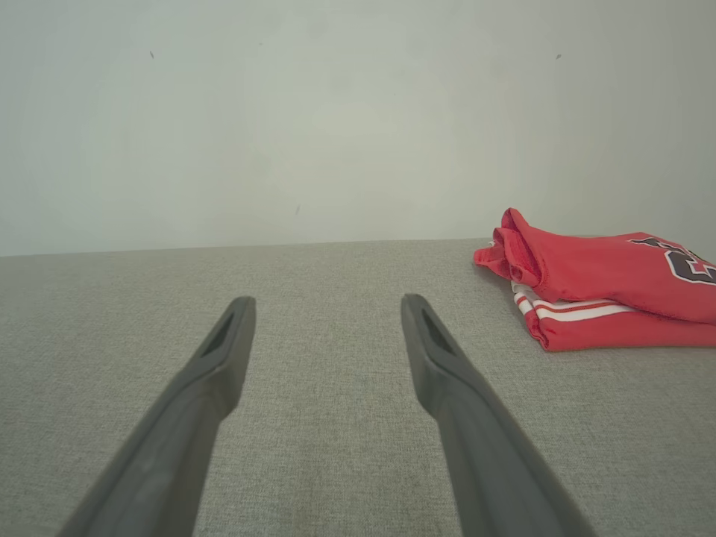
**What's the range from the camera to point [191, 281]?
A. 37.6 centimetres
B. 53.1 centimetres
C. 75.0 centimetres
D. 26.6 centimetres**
A.

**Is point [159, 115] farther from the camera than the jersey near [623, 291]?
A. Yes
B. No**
A.

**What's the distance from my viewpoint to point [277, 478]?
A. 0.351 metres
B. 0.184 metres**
B.

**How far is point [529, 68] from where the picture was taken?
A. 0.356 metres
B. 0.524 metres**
B.

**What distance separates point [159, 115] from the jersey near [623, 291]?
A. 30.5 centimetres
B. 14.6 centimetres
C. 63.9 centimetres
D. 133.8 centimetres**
C.

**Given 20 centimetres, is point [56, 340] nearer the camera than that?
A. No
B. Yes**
A.

